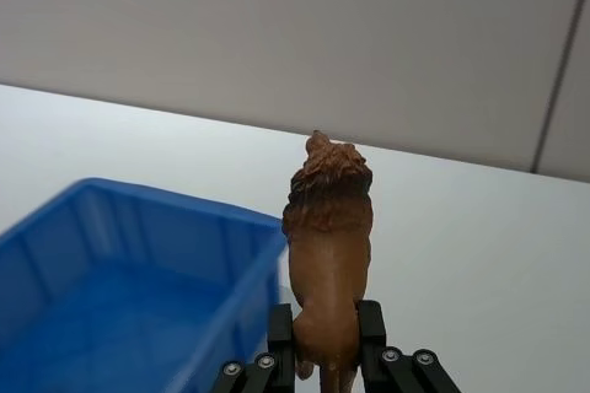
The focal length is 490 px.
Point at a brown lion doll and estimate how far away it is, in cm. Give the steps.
Pixel: (330, 232)
Endpoints: (289, 274), (368, 274)
Apparent size = 368 - 289 = 79 px
Physical size ≈ 2.8 cm
Depth = focal length × physical size / apparent size = 490 × 2.8 / 79 = 17.4 cm
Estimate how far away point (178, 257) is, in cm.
36.8
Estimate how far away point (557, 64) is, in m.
0.427
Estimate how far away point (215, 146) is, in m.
0.535
